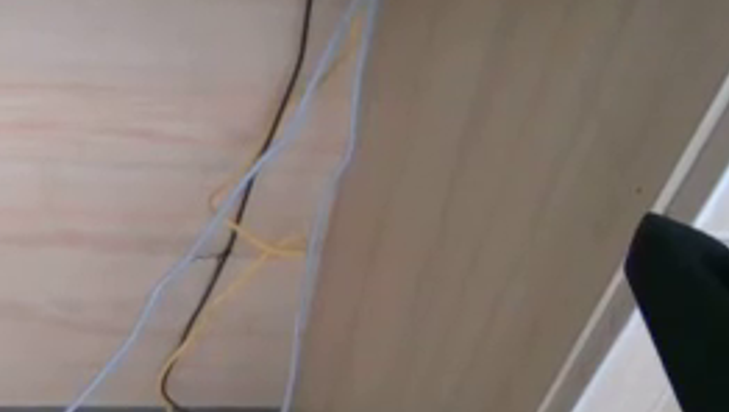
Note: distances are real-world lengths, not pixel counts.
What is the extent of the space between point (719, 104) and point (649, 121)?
0.148 feet

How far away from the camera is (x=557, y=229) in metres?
0.51

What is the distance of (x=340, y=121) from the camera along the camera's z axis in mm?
921

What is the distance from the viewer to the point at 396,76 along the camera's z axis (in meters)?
0.78

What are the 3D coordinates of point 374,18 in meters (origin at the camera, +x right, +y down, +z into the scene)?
(0.004, -0.159, 0.833)

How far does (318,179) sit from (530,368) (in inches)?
18.60

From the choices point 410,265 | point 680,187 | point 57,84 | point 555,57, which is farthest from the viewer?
point 57,84

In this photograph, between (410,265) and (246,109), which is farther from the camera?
(246,109)

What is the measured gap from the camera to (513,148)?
0.57 metres

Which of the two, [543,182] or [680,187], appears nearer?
[680,187]

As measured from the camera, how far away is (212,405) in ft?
3.96

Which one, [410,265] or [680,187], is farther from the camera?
[410,265]

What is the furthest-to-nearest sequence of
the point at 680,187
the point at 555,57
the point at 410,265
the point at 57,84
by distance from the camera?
the point at 57,84, the point at 410,265, the point at 555,57, the point at 680,187

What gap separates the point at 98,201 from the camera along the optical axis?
3.151 feet

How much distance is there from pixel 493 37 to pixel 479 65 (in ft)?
0.09

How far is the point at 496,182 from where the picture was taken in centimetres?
58.8

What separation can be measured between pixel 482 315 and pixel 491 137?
111 millimetres

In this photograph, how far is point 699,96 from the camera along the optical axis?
39.7 centimetres

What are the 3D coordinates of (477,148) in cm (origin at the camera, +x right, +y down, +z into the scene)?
(6.9, -3.4, 62.0)

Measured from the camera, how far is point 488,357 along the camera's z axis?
1.930 ft

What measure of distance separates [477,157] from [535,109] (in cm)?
8.4

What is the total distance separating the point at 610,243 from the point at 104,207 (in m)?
0.65

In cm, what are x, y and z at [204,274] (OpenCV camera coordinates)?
(-18.6, 8.2, 104.8)
